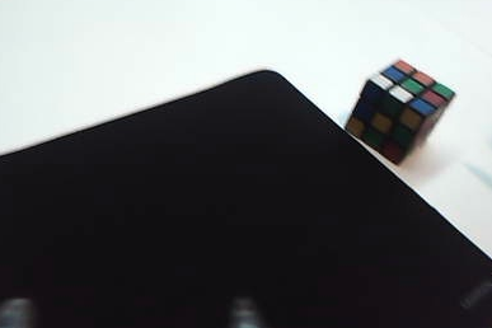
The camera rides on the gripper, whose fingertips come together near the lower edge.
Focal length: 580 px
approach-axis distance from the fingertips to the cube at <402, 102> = 34.6cm
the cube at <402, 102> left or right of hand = right
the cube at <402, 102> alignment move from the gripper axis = 18.2cm to the right, 15.5cm down
